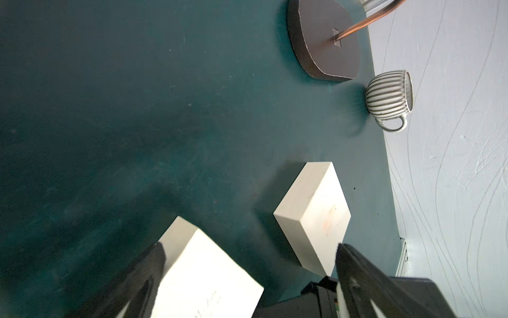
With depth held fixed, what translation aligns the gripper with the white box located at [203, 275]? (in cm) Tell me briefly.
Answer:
Needs 3 cm left and 2 cm down to point at the white box located at [203, 275].
